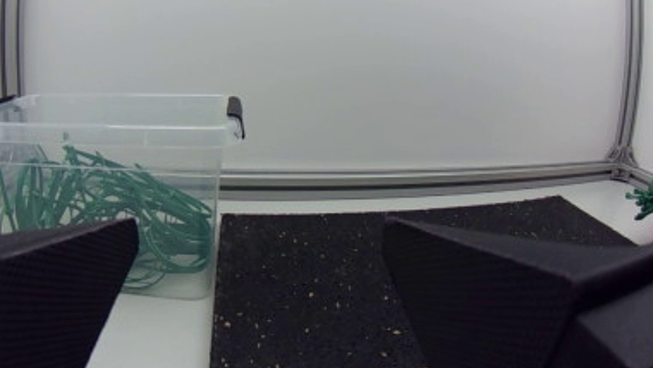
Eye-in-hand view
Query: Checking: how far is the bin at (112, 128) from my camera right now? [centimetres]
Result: 26.1
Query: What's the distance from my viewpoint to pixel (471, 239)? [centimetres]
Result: 7.7
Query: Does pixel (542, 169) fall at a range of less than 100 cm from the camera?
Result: Yes.
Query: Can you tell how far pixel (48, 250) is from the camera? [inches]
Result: 2.3
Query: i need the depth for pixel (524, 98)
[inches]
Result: 28.2
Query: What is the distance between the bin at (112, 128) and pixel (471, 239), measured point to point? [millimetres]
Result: 270
